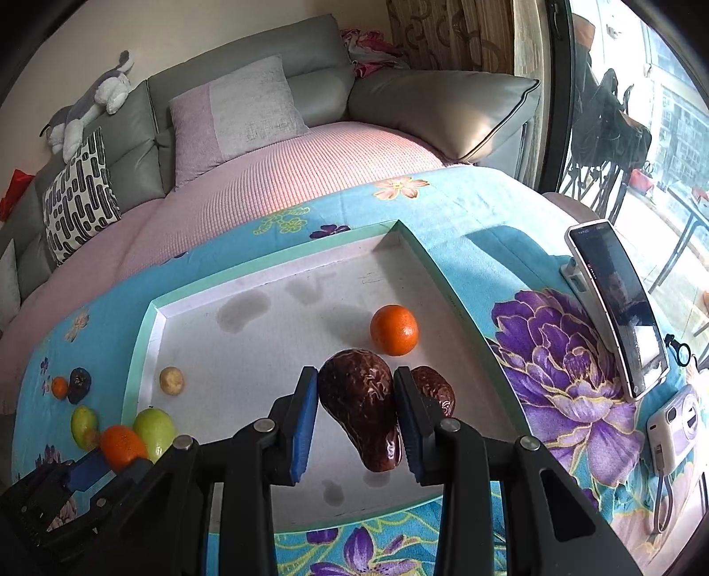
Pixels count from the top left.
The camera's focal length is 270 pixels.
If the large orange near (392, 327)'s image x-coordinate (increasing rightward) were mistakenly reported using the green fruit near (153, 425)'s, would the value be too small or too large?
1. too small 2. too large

1.

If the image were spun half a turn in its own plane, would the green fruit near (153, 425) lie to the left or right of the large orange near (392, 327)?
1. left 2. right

2.

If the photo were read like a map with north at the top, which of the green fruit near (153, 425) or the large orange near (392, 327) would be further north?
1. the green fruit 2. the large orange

2.

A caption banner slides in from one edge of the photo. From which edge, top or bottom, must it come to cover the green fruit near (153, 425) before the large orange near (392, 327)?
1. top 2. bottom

2.

